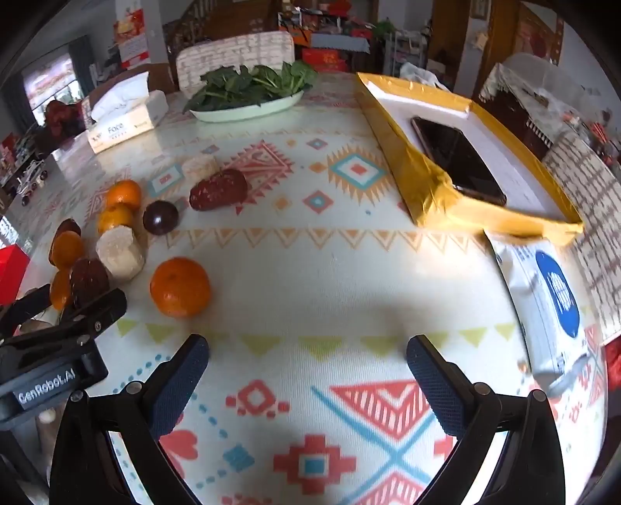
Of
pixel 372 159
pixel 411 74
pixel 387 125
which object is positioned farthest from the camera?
pixel 411 74

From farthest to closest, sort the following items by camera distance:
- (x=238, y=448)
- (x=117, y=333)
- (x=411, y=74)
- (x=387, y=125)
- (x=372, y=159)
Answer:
1. (x=411, y=74)
2. (x=372, y=159)
3. (x=387, y=125)
4. (x=117, y=333)
5. (x=238, y=448)

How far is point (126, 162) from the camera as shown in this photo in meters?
0.229

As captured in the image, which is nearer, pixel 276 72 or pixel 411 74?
pixel 276 72

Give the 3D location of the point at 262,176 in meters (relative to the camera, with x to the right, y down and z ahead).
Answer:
(-0.037, -0.077, 0.187)

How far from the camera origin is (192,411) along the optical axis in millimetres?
94

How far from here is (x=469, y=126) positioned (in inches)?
10.78

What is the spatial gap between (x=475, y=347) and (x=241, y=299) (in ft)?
0.458

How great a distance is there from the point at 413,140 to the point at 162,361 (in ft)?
0.995

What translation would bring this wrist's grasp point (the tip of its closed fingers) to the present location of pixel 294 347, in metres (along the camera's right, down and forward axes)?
(-0.007, 0.003, -0.015)

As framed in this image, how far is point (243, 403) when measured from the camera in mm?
99

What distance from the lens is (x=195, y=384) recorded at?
89 mm

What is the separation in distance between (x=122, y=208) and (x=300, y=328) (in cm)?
15.9

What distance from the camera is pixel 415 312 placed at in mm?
123

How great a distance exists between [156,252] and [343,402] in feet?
0.503

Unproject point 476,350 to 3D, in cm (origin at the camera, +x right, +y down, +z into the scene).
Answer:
(10.0, 4.8, 10.8)

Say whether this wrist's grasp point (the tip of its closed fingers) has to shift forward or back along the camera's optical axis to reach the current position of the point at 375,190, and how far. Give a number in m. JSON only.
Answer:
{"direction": "forward", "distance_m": 0.048}

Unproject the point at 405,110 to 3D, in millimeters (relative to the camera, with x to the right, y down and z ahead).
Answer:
(150, -239, 281)

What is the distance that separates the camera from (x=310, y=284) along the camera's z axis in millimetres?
134

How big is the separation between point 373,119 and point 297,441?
0.941ft

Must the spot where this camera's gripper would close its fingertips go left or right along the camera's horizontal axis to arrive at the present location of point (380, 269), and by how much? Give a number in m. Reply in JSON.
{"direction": "right", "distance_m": 0.043}

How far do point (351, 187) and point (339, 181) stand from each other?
0.011 m

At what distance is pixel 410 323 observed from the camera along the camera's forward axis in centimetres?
11.9

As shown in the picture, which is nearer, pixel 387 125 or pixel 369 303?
pixel 369 303

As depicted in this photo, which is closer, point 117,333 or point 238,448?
point 238,448

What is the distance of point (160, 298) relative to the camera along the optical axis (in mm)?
105

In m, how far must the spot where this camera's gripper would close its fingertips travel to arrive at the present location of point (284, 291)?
0.027
